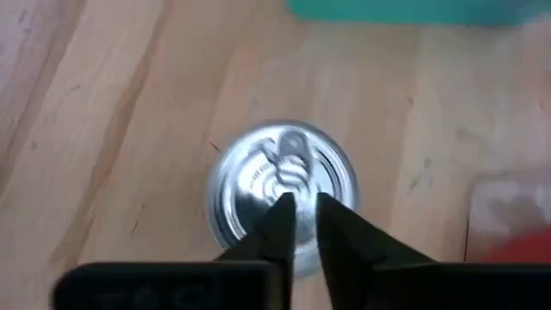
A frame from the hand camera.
distance the can at pixel (251, 188) to point (69, 159) ... 107 millimeters
distance point (377, 254) to point (327, 261) ... 29 millimeters
distance point (497, 130) to point (71, 156) ... 314 millimeters
distance point (328, 39) to point (197, 207) ... 152 millimeters
point (69, 159)/point (497, 130) closer to camera ... Point (69, 159)
camera depth of point (328, 39) ... 207 millimeters
farther from camera (point (197, 207) vs the can at pixel (251, 188)) ... Point (197, 207)
